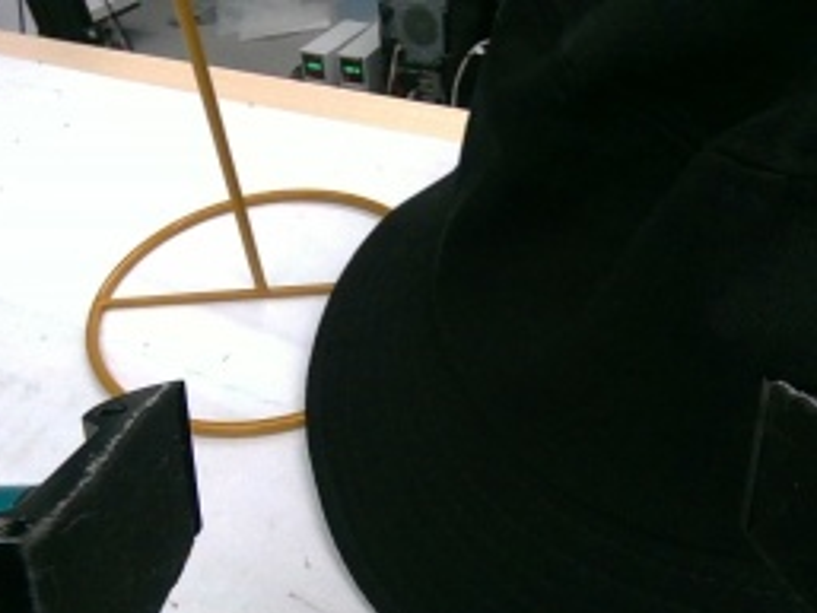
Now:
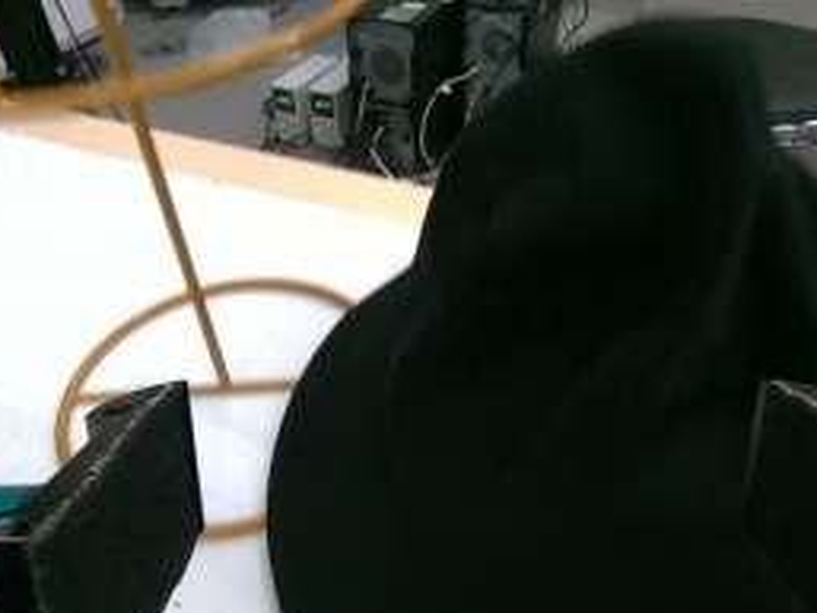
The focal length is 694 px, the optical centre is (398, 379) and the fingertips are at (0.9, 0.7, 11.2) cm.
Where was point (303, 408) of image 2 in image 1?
[339, 314]
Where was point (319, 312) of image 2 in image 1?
[356, 221]
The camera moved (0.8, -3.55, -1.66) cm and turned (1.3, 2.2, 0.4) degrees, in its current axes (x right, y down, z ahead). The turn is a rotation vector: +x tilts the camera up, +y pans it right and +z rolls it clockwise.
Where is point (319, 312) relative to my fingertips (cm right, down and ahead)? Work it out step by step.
In image 1: (356, 221)
Lens distortion: small
Without the rotation = (356, 221) rotated by (-1.3, -2.2, -0.4) degrees = (328, 237)
Shift in y = 237 - 312 = -75 px
Pixels from centre = 237 - 379 = -142 px
Depth = (focal length * move down - pixels from centre * move ahead) / shift = (694 * (-3.55) - (-142) * (-1.66)) / (-75) = (-2463.7 - 235.72) / (-75) = -2699.42 / (-75) = 36.0 cm
Right of the camera = (x - centre x) * depth / focal length = (319 - 398) * 36.0 / 694 = -4.1 cm
Down from the camera = (y - centre y) * depth / focal length = (312 - 379) * 36.0 / 694 = -3.5 cm
From the fingertips = (right, down, depth) - fingertips = (-4.1, -3.5, 36.0) - (0.9, 0.7, 11.2) = (-5.0, -4.2, 24.8) cm
Would closing now pinch that exact spot? no
